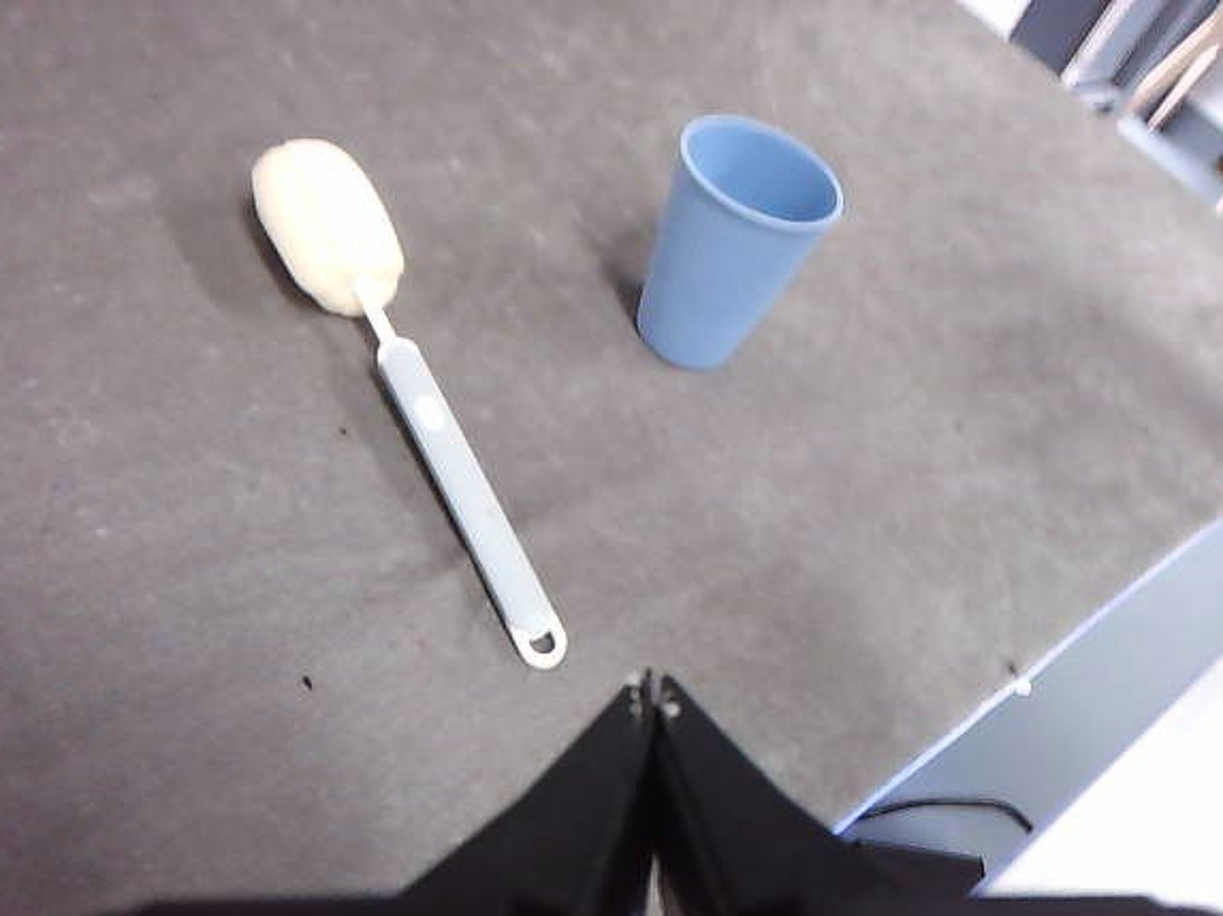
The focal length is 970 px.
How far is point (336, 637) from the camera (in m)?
0.363
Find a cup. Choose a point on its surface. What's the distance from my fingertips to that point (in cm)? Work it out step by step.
Where the fingertips would meet: at (651, 709), depth: about 13.3 cm
Cup: at (737, 223), depth: about 43.1 cm
Forward = object depth - fingertip depth = 43.1 - 13.3 = 29.8 cm
Right of the fingertips: about 3.8 cm
Down from the fingertips: about -15.6 cm
Total distance = sqrt(forward^2 + right^2 + down^2) = sqrt(29.8^2 + 3.8^2 + (-15.6)^2) = 33.9 cm
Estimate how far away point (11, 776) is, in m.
0.301
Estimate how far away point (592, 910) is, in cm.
8.4
